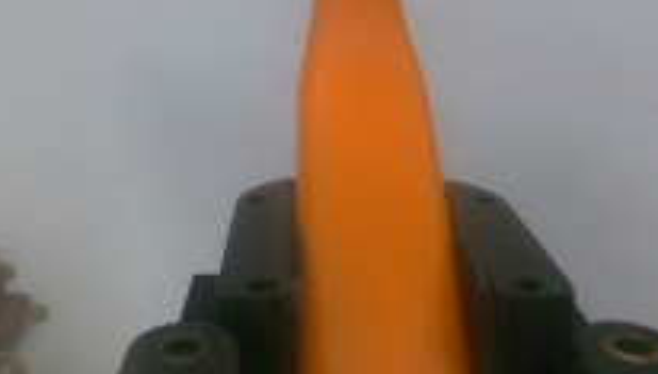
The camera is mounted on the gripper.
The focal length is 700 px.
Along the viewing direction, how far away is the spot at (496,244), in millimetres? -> 90 mm
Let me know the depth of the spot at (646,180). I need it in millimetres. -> 194 mm
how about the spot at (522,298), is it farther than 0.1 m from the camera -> no
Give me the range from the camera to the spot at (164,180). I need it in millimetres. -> 195 mm
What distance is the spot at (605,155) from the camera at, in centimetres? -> 20.0 cm
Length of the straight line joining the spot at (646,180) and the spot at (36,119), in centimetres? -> 17.9 cm
